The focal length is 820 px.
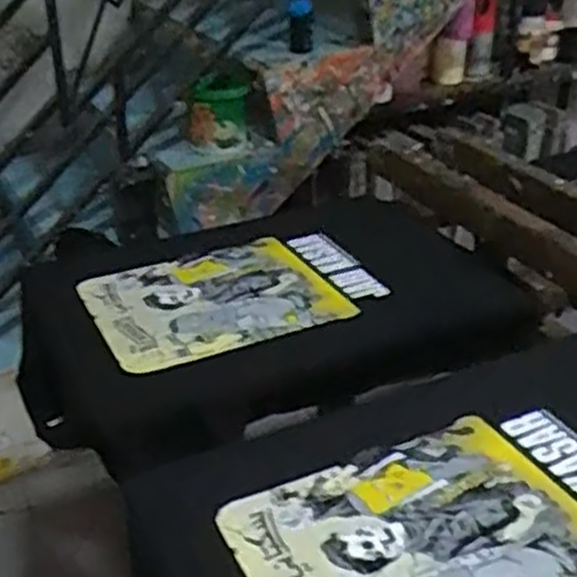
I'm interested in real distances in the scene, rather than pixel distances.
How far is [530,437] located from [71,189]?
4.772 feet

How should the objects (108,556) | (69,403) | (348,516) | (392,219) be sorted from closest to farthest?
(348,516) < (69,403) < (392,219) < (108,556)

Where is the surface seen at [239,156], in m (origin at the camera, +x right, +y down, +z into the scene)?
(-0.118, -0.318, 1.978)

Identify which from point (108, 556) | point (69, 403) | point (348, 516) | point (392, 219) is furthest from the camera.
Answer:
point (108, 556)

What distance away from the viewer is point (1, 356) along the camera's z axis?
1981 mm

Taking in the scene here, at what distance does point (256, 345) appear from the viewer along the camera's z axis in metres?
1.008

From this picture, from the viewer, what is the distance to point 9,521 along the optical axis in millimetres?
1896

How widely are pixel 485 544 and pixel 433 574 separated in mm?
62

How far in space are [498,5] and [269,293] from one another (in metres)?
1.556

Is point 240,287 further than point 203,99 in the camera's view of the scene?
No

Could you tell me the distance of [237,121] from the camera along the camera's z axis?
1916 millimetres

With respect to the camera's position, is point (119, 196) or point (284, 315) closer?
point (284, 315)

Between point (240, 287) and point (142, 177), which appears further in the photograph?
point (142, 177)

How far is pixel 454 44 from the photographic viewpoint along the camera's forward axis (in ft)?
7.359

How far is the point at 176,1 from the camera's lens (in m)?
1.880

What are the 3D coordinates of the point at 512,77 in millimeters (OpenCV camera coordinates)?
(678, -641, 2543)

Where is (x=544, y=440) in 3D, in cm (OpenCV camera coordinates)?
(26.4, 15.7, 85.8)

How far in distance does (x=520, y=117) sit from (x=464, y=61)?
9.80 inches

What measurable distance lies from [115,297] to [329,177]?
1.133m

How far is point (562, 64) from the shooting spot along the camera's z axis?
2.652 m

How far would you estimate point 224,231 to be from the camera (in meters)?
1.239

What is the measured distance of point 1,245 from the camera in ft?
7.013

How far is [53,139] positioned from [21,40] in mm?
343
